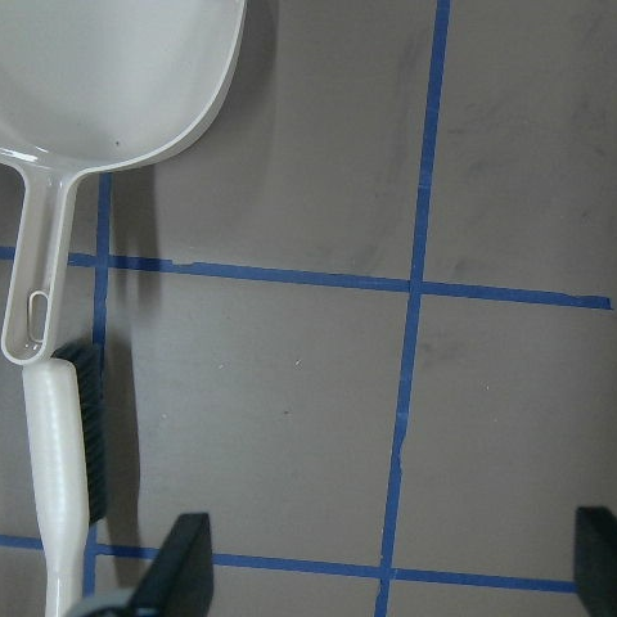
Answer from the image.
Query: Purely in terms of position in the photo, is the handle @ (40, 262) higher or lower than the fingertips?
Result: Higher
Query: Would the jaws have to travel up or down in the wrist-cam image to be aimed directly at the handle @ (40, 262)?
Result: Up
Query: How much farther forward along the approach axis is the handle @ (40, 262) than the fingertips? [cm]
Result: 24.6 centimetres
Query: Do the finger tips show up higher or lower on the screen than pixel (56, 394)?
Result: Lower
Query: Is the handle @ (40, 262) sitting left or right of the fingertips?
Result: Left
